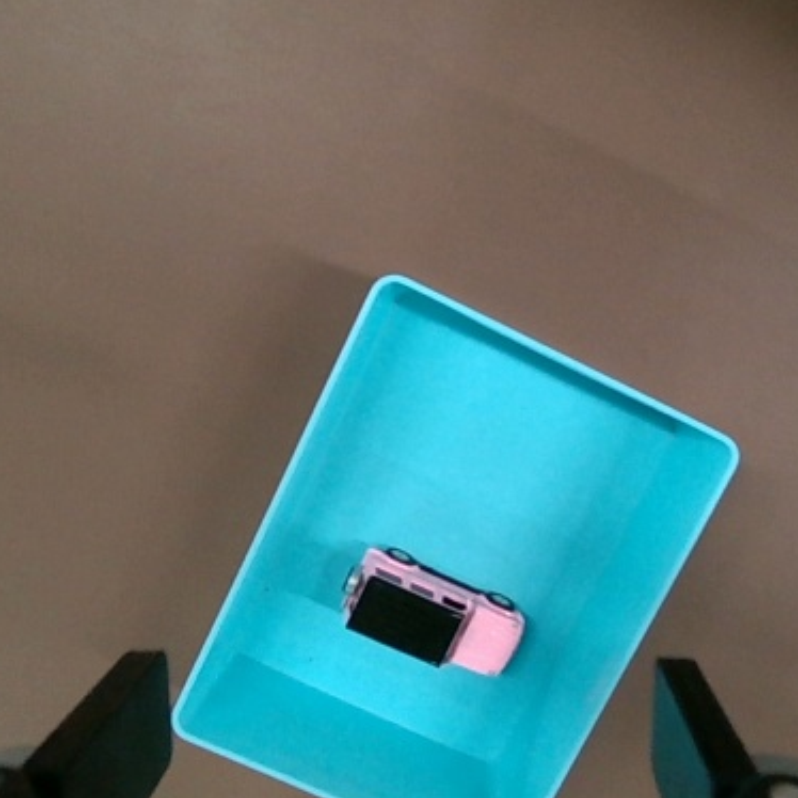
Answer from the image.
How far ahead, along the approach direction, is the bin at (511, 481) from the gripper fingers?

roughly 39.3 cm

Give the depth of the pink jeep toy at (438, 621) relative to the camera.

roughly 53.6 cm

How far must the arm move sideways so the gripper is aligned with the bin at (511, 481)?

right 4.1 cm

